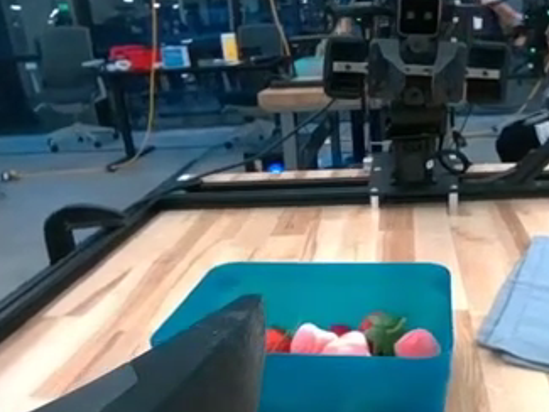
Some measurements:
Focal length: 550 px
Q: Pixel (171,151) is it farther from camera than pixel (272,281)? (yes/no)
A: yes
Q: Pixel (543,218) is it farther from camera than pixel (98,73)? (yes/no)
A: no
Q: Pixel (63,162) is how far from the camera?
A: 4.70 meters
